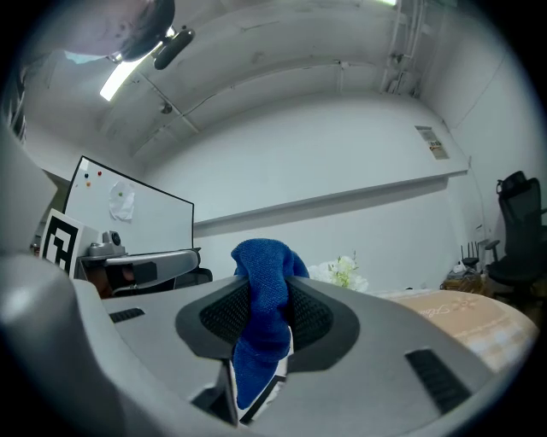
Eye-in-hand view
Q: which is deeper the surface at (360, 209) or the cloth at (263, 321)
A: The surface at (360, 209)
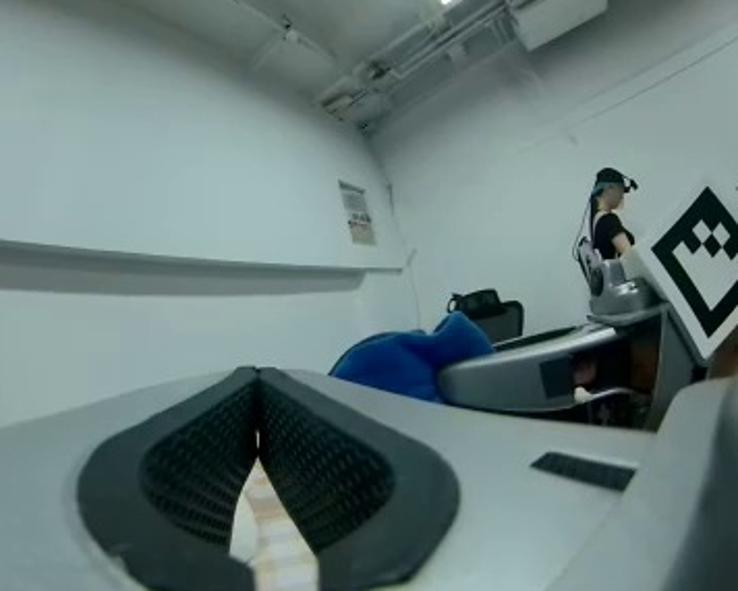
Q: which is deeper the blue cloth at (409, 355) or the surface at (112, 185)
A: The surface at (112, 185)
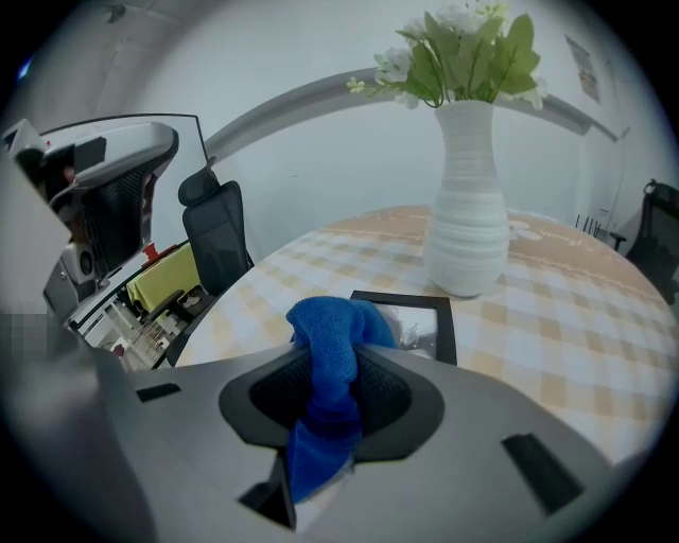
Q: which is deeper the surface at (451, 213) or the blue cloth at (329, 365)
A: The surface at (451, 213)
